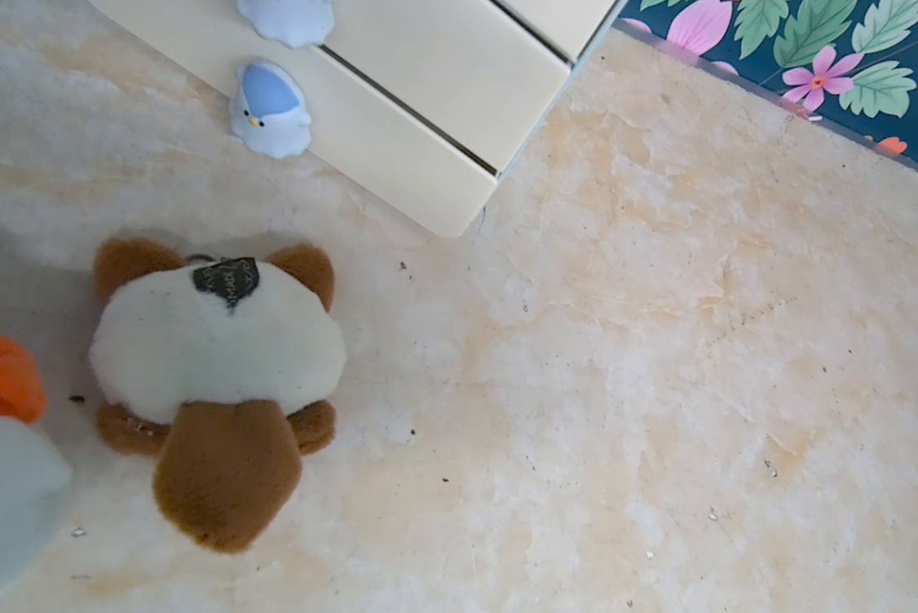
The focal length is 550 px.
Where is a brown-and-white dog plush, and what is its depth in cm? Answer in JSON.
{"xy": [214, 357], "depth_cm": 16.9}
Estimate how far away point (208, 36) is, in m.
0.205
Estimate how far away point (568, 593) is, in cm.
23.8
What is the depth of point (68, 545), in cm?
17.1
